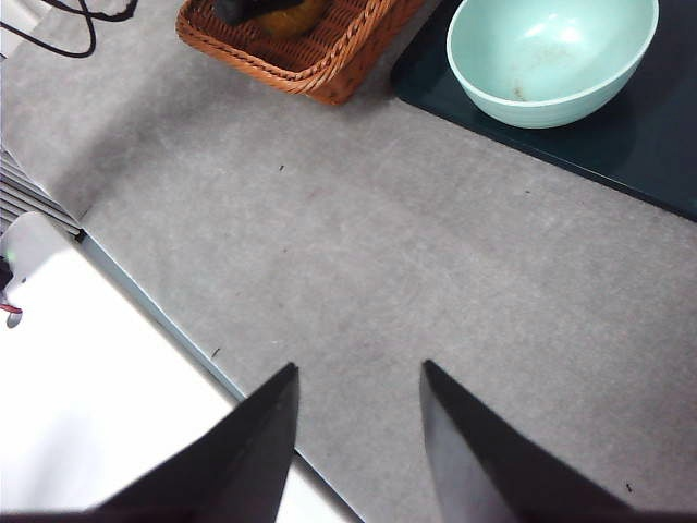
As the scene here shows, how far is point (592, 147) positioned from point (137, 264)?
0.368 metres

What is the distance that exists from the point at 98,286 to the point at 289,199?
0.191 meters

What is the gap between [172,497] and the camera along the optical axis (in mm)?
69

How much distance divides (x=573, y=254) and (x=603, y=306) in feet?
0.119

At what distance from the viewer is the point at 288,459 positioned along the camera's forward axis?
0.356 ft

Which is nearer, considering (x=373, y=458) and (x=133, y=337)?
(x=373, y=458)

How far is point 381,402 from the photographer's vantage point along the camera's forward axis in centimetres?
31.0

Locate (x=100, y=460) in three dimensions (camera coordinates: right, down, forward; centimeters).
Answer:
(-19.0, 14.9, 36.6)

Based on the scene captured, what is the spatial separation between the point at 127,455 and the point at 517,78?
0.393 meters

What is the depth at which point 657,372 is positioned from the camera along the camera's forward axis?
0.264 meters

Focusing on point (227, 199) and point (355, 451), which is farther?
point (227, 199)

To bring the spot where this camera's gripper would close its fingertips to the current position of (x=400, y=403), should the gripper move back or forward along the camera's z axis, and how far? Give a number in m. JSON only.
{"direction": "forward", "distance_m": 0.182}

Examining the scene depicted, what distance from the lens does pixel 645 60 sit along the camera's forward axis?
0.329 m

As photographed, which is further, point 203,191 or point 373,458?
point 203,191

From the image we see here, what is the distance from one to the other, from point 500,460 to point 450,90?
341 millimetres

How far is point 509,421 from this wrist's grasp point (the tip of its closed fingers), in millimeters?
190

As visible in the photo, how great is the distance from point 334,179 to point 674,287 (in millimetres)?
238

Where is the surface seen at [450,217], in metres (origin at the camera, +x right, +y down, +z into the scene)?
(0.064, -0.030, 0.340)

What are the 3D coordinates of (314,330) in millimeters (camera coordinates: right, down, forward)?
(-30, 50, 345)

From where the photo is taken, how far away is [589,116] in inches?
12.92

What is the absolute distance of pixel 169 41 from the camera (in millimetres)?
531

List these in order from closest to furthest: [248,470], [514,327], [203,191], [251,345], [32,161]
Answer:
[248,470], [514,327], [251,345], [203,191], [32,161]

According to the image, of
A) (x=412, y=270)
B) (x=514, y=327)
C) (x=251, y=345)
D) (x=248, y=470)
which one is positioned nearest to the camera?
(x=248, y=470)

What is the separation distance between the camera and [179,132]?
0.472 m

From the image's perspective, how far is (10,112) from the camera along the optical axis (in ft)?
1.956

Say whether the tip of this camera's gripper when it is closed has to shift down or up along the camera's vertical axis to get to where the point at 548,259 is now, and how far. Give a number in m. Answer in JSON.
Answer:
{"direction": "up", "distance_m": 0.030}

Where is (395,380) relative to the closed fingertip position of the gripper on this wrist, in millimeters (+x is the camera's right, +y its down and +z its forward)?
(24, 47, 188)
